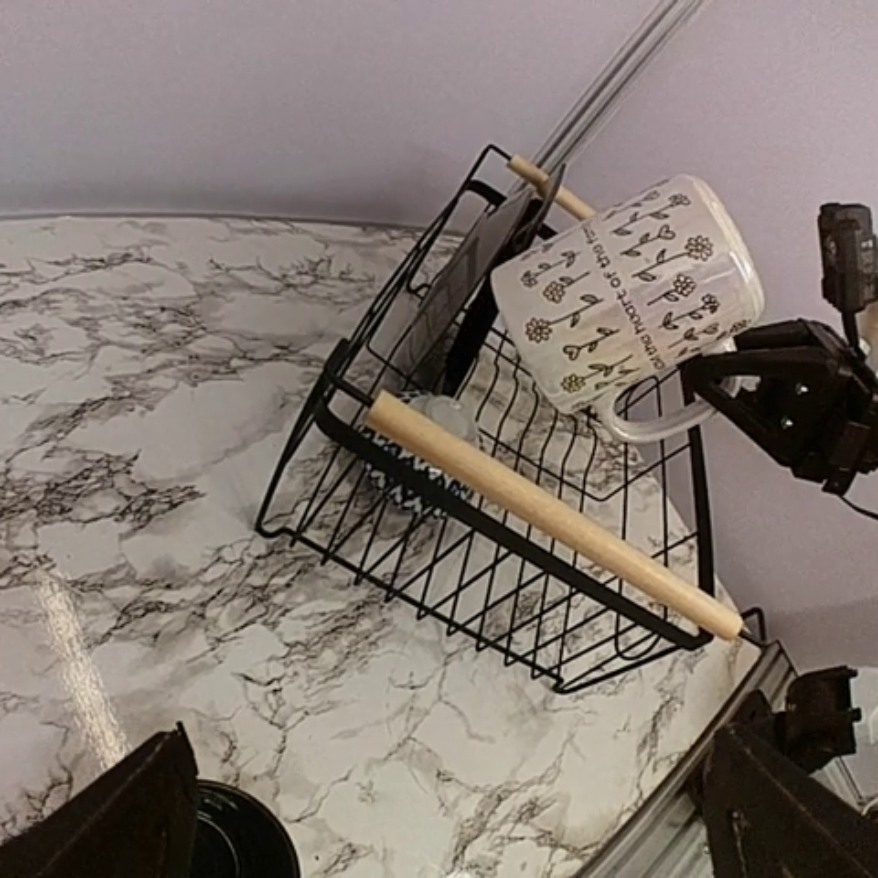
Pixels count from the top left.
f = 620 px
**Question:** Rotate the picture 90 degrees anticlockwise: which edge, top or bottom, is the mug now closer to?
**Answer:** Top.

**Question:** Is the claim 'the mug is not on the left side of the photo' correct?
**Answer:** Yes.

